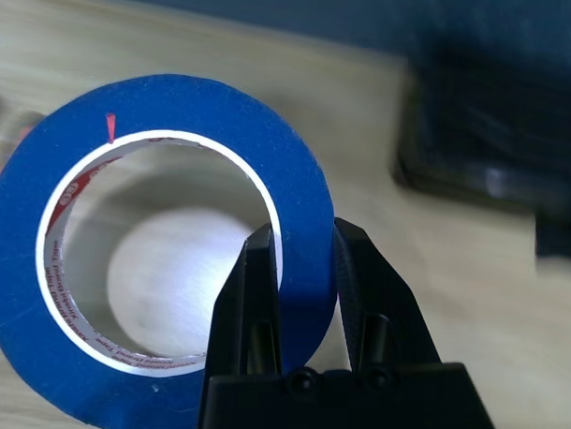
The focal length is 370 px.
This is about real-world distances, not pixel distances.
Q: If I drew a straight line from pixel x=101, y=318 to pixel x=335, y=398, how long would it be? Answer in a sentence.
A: The actual distance between pixel x=101, y=318 and pixel x=335, y=398 is close to 16.4 centimeters.
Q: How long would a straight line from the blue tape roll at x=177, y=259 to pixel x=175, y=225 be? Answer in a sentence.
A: From the blue tape roll at x=177, y=259 to pixel x=175, y=225 it is 1.9 centimeters.
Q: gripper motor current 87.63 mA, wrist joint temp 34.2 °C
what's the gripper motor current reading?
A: 87.63 mA
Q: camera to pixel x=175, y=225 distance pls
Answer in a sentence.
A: The range from the camera to pixel x=175, y=225 is 20.4 centimeters.
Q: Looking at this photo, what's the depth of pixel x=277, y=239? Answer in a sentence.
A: Pixel x=277, y=239 sits 12.1 centimeters from the camera.
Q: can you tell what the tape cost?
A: No, the photo doesn't show what the tape cost, so I can't tell.
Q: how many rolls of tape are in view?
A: just one
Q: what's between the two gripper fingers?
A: one side of the tape roll
